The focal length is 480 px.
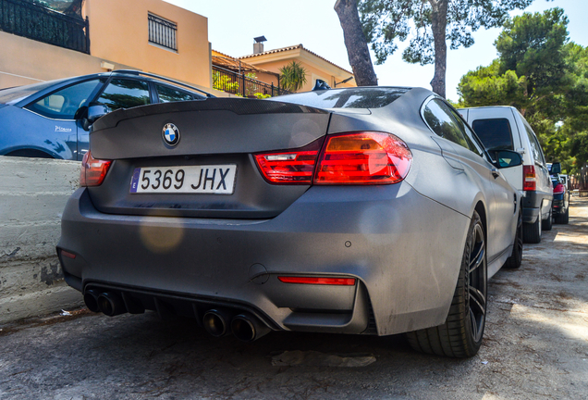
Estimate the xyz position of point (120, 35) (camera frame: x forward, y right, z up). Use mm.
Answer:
(15008, -5370, 5083)

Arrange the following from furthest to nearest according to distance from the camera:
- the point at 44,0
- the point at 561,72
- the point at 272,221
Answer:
the point at 561,72, the point at 44,0, the point at 272,221

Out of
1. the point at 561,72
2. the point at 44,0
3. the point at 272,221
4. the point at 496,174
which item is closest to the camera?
the point at 272,221

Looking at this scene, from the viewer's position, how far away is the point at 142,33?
15.9m

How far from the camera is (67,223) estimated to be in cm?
239

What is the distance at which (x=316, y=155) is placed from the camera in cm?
187

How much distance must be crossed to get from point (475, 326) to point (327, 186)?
1.26m

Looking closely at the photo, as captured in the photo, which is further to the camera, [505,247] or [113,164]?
[505,247]

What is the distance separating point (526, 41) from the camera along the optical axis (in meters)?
26.1

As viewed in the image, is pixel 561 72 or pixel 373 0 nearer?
pixel 373 0

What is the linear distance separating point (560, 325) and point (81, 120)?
14.4 feet

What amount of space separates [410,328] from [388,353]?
0.61 m

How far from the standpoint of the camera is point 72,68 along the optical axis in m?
13.2

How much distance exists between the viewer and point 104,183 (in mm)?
2363

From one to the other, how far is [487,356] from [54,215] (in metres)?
2.86

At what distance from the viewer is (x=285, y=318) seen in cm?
183

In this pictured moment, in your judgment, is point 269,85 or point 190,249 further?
point 269,85

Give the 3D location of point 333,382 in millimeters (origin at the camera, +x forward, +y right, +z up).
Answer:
(2127, 172, -802)

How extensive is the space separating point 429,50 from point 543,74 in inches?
423

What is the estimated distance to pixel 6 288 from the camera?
10.0ft

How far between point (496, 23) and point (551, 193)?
10814mm

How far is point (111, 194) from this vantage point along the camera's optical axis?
2.32 m

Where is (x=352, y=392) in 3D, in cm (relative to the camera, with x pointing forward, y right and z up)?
(203, 25, -81)
